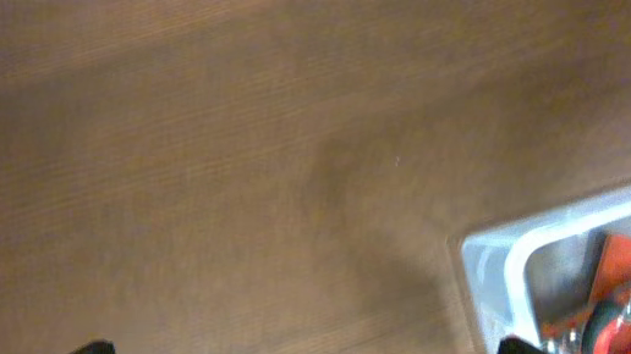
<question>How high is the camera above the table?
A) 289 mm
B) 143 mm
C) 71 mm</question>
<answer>A</answer>
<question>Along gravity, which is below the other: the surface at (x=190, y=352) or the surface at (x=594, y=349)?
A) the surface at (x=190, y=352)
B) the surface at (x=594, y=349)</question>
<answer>A</answer>
